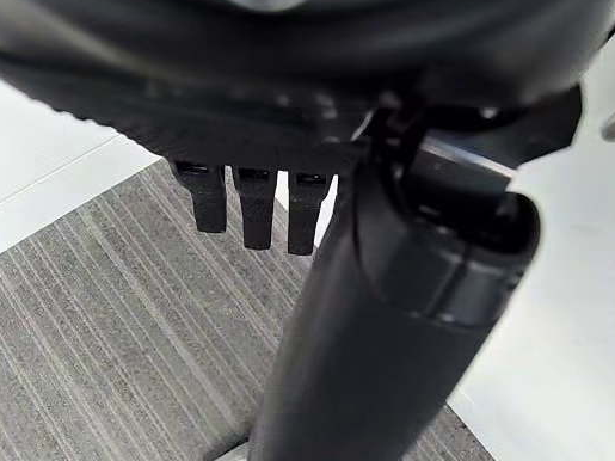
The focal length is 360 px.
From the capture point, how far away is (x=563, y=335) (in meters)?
0.248

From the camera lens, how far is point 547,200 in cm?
19.7

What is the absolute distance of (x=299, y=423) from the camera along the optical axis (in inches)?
2.88

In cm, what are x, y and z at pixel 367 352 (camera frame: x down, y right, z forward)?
(2.1, 1.0, 6.1)

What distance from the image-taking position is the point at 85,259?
61.9cm

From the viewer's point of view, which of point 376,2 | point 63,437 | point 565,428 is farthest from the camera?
point 63,437

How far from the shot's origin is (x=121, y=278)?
2.003 feet

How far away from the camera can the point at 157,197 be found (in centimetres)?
66.3

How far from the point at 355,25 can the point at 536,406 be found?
430 mm

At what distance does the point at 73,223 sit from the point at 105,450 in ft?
1.226

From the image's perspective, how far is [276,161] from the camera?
0.080 m

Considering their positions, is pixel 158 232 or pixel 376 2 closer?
pixel 376 2

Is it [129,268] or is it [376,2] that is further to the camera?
[129,268]

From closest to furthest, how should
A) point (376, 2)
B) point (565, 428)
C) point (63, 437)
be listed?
1. point (376, 2)
2. point (565, 428)
3. point (63, 437)

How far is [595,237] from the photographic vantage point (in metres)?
0.188

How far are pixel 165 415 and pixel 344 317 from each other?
1.981 ft

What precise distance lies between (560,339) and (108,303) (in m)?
0.616

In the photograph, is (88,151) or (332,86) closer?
(332,86)

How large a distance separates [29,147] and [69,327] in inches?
10.91

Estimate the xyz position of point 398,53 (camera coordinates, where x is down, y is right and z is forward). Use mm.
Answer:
(-22, 12, 47)

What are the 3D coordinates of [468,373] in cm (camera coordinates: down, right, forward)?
(18.7, 21.1, 45.5)

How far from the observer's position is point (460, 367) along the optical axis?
0.063 m

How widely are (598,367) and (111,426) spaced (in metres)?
0.621
